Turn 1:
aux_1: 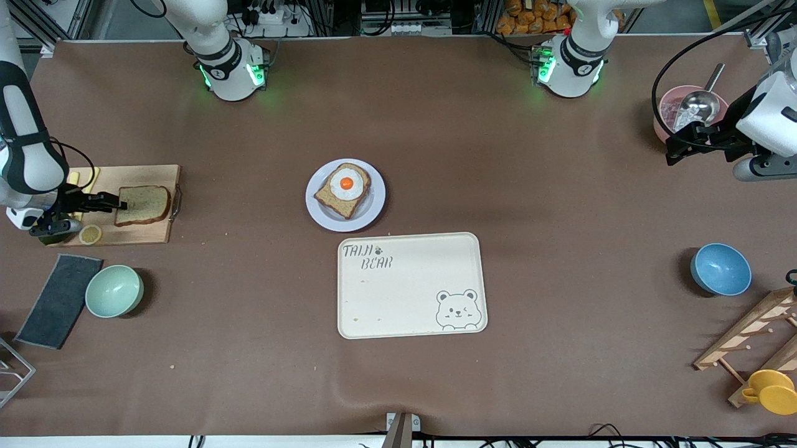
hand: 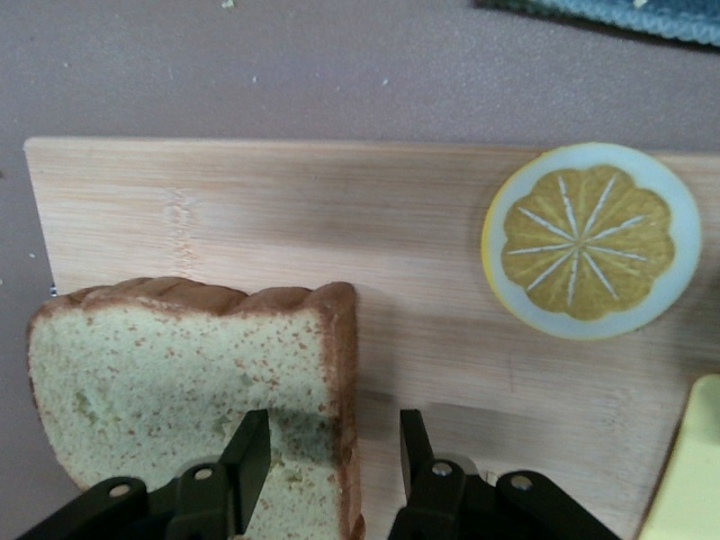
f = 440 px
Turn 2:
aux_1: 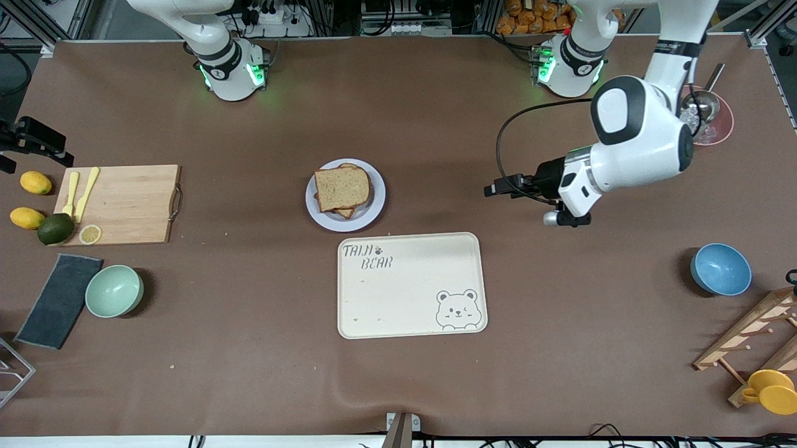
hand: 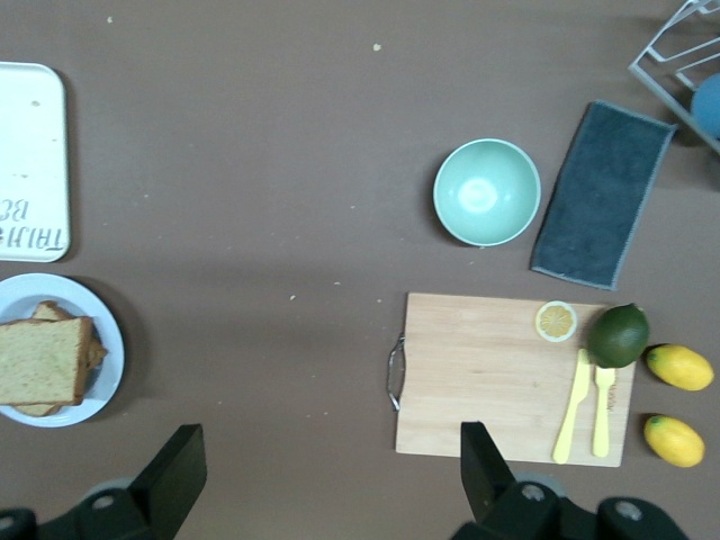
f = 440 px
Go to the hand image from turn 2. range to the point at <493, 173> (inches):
23
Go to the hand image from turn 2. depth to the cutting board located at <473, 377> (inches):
24
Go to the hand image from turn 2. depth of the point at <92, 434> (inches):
26
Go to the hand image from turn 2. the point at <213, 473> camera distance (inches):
26
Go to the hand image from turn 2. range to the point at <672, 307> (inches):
24
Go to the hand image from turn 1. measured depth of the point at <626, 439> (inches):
6
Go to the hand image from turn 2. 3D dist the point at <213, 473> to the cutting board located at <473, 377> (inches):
16
